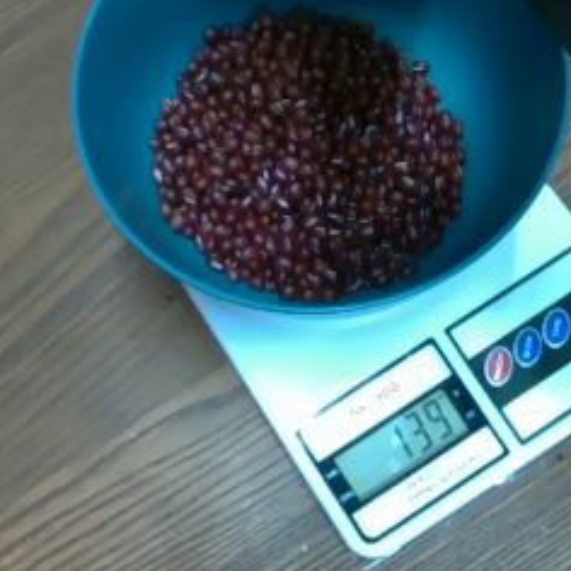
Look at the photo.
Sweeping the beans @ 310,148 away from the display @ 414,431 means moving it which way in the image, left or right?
Left
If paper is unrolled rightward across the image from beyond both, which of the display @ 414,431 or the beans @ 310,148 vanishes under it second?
The display
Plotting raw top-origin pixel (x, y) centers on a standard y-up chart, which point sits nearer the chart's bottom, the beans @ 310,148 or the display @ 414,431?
The beans
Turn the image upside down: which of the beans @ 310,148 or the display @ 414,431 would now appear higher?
The display
